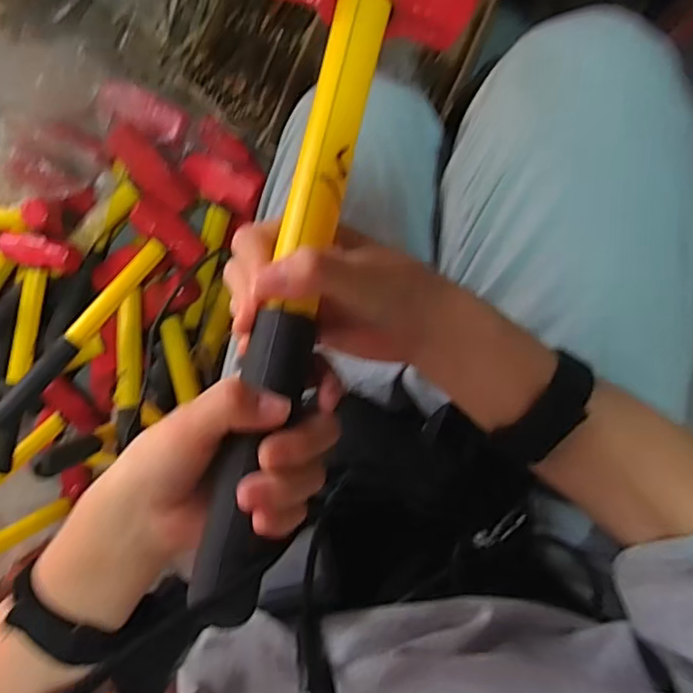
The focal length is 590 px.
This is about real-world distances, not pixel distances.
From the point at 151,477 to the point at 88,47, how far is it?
75.5cm

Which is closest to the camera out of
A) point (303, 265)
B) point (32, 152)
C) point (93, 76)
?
point (303, 265)

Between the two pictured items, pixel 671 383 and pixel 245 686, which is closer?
pixel 245 686

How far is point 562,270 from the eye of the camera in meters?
0.36

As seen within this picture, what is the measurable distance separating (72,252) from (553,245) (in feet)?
2.07

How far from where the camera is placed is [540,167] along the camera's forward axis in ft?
1.15

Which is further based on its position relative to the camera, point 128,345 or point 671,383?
point 128,345

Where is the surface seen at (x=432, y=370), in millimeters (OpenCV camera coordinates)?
(44, 12, 323)

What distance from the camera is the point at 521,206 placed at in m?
0.36

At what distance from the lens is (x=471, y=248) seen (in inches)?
15.36

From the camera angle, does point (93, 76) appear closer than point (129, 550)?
No

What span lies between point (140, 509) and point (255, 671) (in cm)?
15.1

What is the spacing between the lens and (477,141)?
38.2 centimetres

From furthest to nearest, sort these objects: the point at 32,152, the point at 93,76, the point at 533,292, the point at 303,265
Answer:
the point at 93,76
the point at 32,152
the point at 533,292
the point at 303,265

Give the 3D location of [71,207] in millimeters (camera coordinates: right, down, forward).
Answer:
(-378, -191, 756)

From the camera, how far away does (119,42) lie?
806 mm

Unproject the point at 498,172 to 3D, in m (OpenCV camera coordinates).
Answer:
(0.088, -0.104, 0.367)

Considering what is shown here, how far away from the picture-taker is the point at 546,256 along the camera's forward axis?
361mm

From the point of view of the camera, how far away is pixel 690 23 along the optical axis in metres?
0.47

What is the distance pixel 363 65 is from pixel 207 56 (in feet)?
1.91

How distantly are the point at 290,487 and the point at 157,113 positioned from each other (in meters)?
0.68

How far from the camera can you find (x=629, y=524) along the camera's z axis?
34.6 centimetres

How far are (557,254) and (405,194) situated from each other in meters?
0.13
